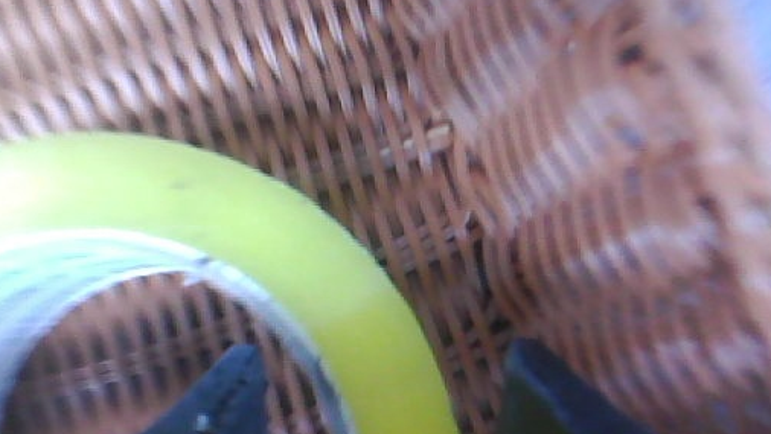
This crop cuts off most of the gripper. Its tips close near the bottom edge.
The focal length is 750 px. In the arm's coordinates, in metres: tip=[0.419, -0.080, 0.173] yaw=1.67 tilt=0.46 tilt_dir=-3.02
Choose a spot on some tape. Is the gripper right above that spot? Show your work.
Tape: at (11, 233)
Spot straight below the gripper: (377, 432)
Offset right in the image ≈ -0.053 m
Offset up in the image ≈ 0.028 m
Image right, in the arm's axes = (cos(yaw), sin(yaw)) = (cos(1.67), sin(1.67)) = (-0.099, 0.995)
Image up, in the arm's axes = (-sin(yaw), cos(yaw)) = (-0.995, -0.099)
Move = offset right * image right + offset up * image up = -0.053 * (-0.099, 0.995) + 0.028 * (-0.995, -0.099) = (-0.023, -0.056) m
Goal = tip + move = (0.419, -0.080) + (-0.023, -0.056) = (0.396, -0.136) m
Distance to move = sqrt((-0.023)^2 + (-0.056)^2) = 0.061 m
Lined up (within 0.02 m)? 0.061 >= 0.02, so no
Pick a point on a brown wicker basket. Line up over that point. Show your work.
Brown wicker basket: at (499, 73)
Spot straight below the gripper: (377, 432)
Offset right in the image ≈ 0.023 m
Offset up in the image ≈ 0.066 m
Image right, in the arm's axes = (cos(yaw), sin(yaw)) = (cos(1.67), sin(1.67)) = (-0.099, 0.995)
Image up, in the arm's axes = (-sin(yaw), cos(yaw)) = (-0.995, -0.099)
Move = offset right * image right + offset up * image up = 0.023 * (-0.099, 0.995) + 0.066 * (-0.995, -0.099) = (-0.068, 0.016) m
Goal = tip + move = (0.419, -0.080) + (-0.068, 0.016) = (0.351, -0.064) m
Distance to move = sqrt((-0.068)^2 + 0.016^2) = 0.070 m
Lined up before the move (within 0.02 m)? 0.070 >= 0.02, so no
